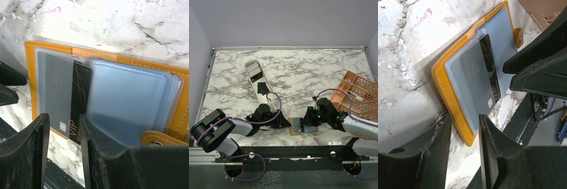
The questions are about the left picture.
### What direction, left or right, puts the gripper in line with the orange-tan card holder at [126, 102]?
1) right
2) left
1

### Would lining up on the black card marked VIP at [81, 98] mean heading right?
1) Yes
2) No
1

